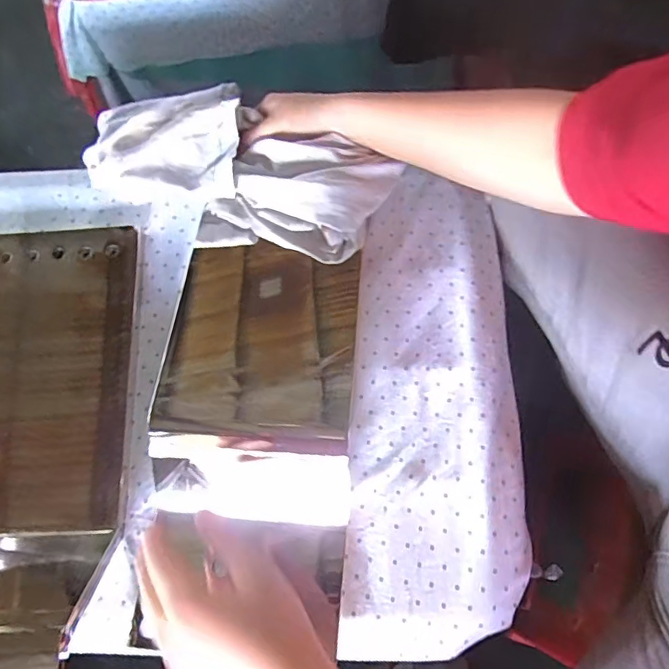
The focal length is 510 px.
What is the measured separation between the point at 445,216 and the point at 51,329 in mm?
368

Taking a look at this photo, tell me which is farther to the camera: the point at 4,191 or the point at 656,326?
the point at 4,191

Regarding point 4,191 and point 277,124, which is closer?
point 277,124

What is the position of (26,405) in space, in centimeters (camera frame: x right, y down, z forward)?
(-25.9, 6.0, 43.2)

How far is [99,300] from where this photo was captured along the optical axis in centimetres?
46.2

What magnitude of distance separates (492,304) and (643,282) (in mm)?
112

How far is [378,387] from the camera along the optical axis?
429 mm

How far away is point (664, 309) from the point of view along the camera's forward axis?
394mm

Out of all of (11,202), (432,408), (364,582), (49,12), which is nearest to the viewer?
(364,582)

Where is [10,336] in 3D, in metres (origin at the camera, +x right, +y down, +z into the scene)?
(-0.286, 0.002, 0.454)

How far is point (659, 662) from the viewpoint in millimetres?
374

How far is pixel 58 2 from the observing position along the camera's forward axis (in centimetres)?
67.1

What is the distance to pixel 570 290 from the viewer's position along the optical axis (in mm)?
425

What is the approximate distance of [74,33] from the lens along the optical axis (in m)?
0.699

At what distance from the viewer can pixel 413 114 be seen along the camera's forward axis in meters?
0.404

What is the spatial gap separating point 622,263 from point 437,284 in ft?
0.469

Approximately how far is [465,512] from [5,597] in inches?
13.42

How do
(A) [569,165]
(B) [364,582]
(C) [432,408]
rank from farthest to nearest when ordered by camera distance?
1. (C) [432,408]
2. (B) [364,582]
3. (A) [569,165]

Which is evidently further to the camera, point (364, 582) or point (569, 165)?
point (364, 582)

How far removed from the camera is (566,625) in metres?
0.537

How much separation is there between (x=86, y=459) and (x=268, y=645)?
0.247m

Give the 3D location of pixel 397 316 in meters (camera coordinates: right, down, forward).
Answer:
(0.054, -0.015, 0.447)

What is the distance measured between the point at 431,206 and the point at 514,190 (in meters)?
0.104
